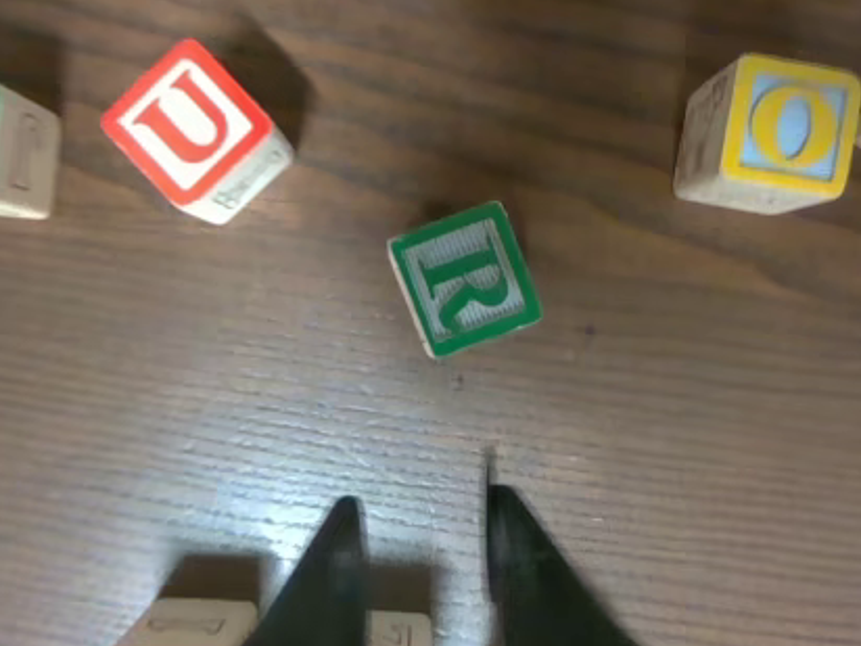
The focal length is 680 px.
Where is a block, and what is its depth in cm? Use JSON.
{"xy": [189, 124], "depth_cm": 15.8}
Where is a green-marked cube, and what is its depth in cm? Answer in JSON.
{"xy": [456, 260], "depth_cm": 15.7}
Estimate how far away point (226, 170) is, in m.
0.158
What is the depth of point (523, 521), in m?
0.083
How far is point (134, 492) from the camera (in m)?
0.188
